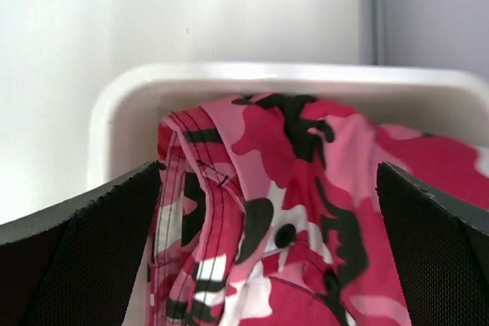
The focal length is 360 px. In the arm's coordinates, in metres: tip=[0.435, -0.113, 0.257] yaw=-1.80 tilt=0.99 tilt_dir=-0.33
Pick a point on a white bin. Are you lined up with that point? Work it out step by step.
White bin: pixel (452, 103)
Going straight down, the gripper lands at: (247, 162)
Offset right in the picture: about 0.152 m
Offset up in the picture: about 0.045 m
Picture right, in the arm's axes = (cos(yaw), sin(yaw)) = (cos(-1.80), sin(-1.80)) = (-0.227, -0.974)
Picture up, in the arm's axes = (-sin(yaw), cos(yaw)) = (0.974, -0.227)
Move = offset right * picture right + offset up * picture up = 0.152 * (-0.227, -0.974) + 0.045 * (0.974, -0.227) = (0.009, -0.158) m
New position = tip + move = (0.435, -0.113) + (0.009, -0.158) = (0.444, -0.271) m
Length of the move = sqrt(0.009^2 + (-0.158)^2) = 0.158 m
Lined up (within 0.02 m)? 0.158 >= 0.02, so no
